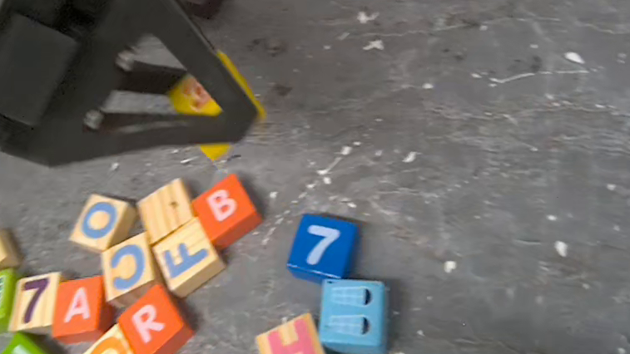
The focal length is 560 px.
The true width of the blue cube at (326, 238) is 0.032 metres.
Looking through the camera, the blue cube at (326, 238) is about 0.283 metres away.
